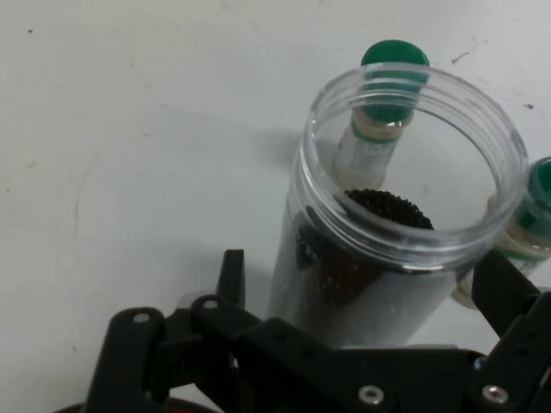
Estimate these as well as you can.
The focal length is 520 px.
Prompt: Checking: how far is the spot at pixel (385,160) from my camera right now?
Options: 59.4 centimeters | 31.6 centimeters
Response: 31.6 centimeters

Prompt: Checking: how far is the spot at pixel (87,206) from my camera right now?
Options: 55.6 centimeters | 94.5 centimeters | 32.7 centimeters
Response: 32.7 centimeters

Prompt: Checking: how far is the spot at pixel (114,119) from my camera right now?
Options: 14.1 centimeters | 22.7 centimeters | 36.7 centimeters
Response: 36.7 centimeters

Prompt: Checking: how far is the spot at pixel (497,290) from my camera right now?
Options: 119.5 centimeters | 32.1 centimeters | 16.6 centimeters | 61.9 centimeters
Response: 16.6 centimeters

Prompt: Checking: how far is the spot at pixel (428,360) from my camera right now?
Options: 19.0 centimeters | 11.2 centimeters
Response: 11.2 centimeters

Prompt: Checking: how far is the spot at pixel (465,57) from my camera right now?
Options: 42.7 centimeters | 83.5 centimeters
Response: 42.7 centimeters

